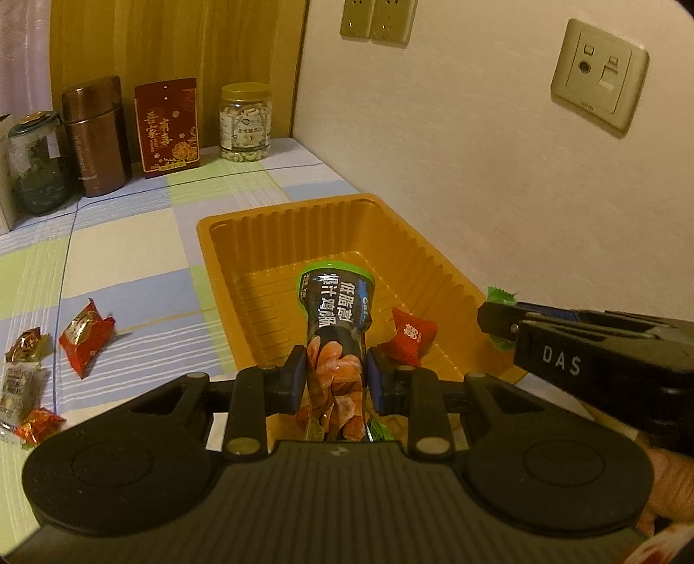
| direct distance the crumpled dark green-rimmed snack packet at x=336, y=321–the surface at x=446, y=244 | 28.8cm |
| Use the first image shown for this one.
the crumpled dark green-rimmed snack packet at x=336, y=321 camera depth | 15.8cm |
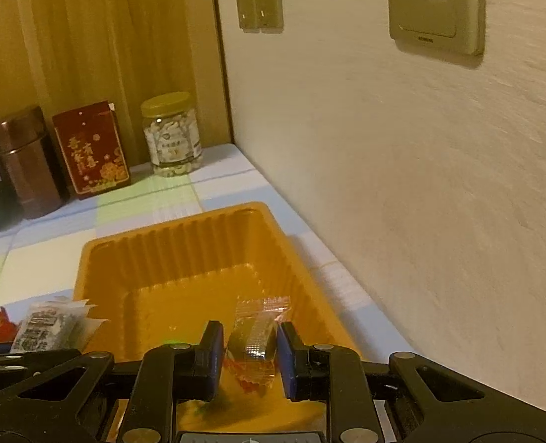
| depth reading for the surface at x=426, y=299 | 28.6cm |
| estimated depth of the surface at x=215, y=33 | 66.5cm |
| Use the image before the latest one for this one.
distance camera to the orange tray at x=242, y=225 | 32.0cm |
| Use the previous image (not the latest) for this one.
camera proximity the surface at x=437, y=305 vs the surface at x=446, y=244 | the surface at x=437, y=305 |
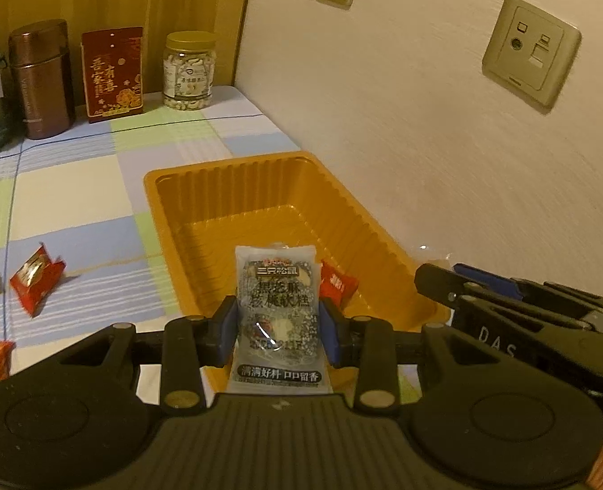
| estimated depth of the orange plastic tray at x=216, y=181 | 36.6cm |
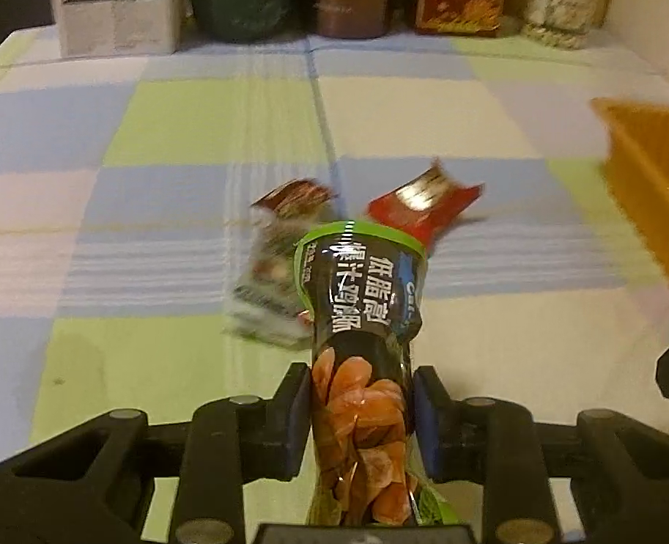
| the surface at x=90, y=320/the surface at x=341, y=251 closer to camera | the surface at x=341, y=251 |
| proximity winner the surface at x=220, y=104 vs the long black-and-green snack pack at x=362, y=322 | the long black-and-green snack pack at x=362, y=322 |
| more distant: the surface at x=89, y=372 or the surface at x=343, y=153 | the surface at x=343, y=153 |
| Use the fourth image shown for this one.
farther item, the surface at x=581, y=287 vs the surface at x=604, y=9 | the surface at x=604, y=9 |
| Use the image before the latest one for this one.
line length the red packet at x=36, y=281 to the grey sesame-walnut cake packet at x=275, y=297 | 25.8cm |
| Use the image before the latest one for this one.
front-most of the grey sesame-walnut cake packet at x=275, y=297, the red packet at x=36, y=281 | the grey sesame-walnut cake packet |
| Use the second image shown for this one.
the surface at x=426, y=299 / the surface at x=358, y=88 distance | 18.9cm |
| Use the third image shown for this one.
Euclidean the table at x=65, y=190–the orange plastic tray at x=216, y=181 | 22.0cm |
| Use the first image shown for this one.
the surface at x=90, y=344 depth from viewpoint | 22.8cm |
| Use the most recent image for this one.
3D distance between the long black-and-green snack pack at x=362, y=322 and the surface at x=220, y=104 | 36.2cm |
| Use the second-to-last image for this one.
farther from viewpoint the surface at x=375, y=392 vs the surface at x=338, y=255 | the surface at x=338, y=255 |
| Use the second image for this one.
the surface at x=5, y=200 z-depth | 57.2cm |
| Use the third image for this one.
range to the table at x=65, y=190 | 36.4cm |
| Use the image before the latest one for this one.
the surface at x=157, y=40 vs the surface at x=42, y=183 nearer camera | the surface at x=42, y=183 |
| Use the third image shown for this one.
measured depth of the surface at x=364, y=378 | 7.2cm |
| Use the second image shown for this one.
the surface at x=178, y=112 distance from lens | 62.4cm |
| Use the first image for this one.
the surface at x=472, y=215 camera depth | 35.3cm |
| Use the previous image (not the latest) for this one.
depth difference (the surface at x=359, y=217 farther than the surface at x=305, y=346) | 21.5cm |
